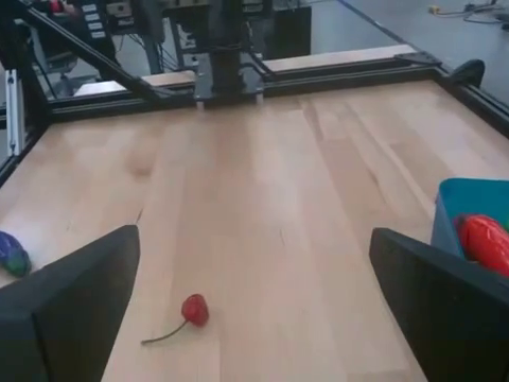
1. Reading this photo left to right like a line of text, which comes first, the red pepper near x=487, y=242 or the stem near x=147, y=341?
the stem
2. Dragging the stem near x=147, y=341 to the left in the image: away from the centre or toward the centre?
away from the centre
3. Should the operator aim the camera further right or left to frame the red pepper near x=487, y=242 in the middle?
right
